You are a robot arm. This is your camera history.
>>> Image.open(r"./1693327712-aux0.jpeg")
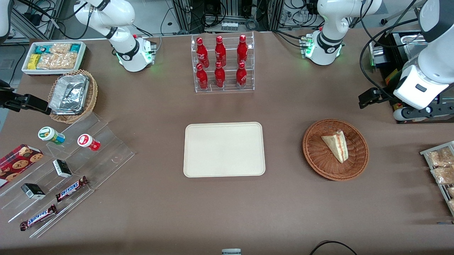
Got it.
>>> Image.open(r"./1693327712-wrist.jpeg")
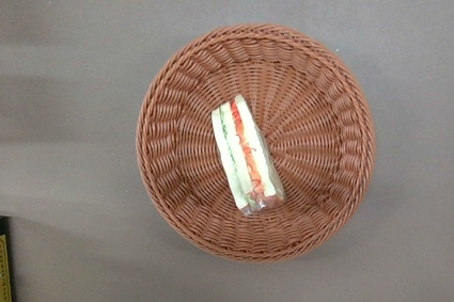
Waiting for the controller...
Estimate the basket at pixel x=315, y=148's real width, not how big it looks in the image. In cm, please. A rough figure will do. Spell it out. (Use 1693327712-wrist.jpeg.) Twenty-nine centimetres.
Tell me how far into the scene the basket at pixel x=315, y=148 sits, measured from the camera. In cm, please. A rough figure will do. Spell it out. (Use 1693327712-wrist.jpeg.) Fifty-five centimetres.
